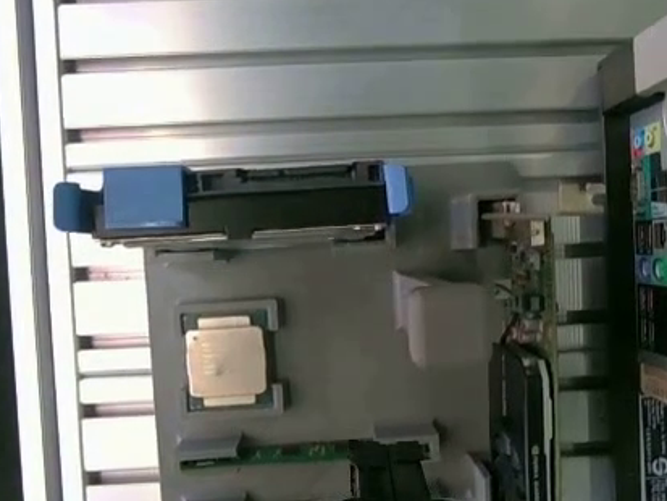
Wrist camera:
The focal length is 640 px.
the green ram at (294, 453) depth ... 35.0 cm
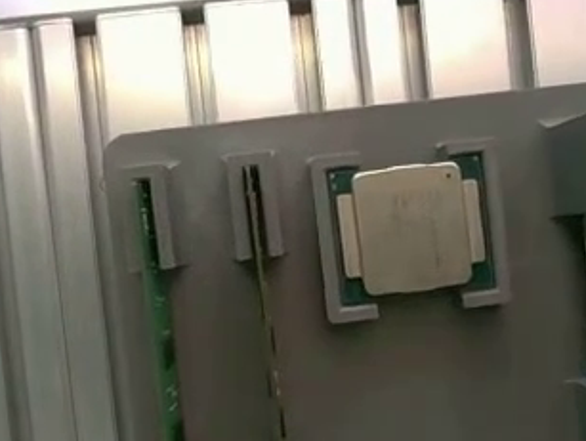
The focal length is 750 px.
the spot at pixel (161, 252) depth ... 24.6 cm
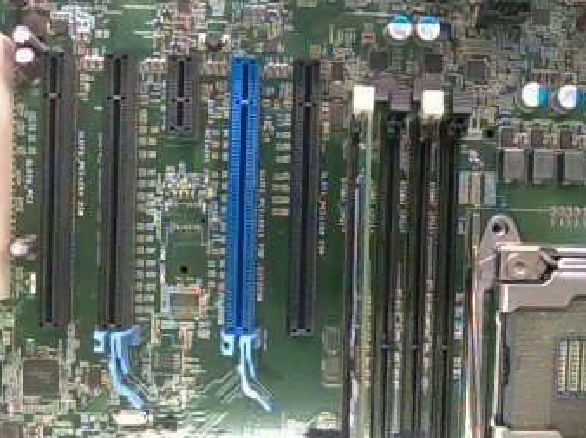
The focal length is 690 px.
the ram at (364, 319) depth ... 22.9 cm
